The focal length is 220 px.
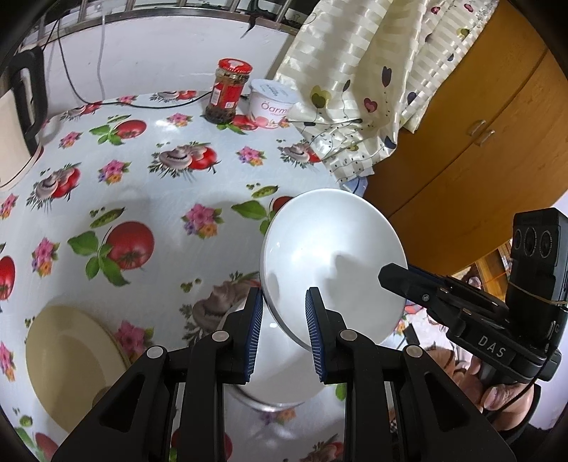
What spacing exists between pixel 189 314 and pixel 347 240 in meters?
0.18

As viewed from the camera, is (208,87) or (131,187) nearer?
(131,187)

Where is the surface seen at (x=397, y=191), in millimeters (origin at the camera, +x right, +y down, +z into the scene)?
(551, -225, 925)

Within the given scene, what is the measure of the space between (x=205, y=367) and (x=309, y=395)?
0.478ft

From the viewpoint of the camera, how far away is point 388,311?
14.8cm

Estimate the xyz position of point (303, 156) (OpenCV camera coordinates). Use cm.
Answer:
(4.5, -17.5, 44.3)

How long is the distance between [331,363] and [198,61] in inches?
27.29

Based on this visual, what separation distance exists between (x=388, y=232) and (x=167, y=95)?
545 mm

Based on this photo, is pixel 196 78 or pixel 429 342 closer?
pixel 429 342

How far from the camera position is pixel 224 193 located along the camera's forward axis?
1.034ft

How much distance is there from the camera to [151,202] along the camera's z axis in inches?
10.20

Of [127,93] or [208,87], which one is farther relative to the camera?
[208,87]

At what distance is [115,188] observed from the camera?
9.59 inches

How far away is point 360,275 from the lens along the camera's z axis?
7.00 inches

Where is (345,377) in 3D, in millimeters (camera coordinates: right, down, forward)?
(23, 51, 67)

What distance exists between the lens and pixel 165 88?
44.8 centimetres

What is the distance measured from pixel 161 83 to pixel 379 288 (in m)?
0.69

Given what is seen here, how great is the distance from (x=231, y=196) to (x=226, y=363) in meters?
0.28

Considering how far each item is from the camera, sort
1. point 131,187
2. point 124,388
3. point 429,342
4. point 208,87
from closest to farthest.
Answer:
point 124,388 → point 131,187 → point 429,342 → point 208,87

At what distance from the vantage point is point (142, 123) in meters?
0.32

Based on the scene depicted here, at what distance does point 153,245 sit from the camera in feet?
0.77

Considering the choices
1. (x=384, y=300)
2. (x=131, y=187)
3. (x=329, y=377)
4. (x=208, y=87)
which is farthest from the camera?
(x=208, y=87)

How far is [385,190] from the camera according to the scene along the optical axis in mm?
977
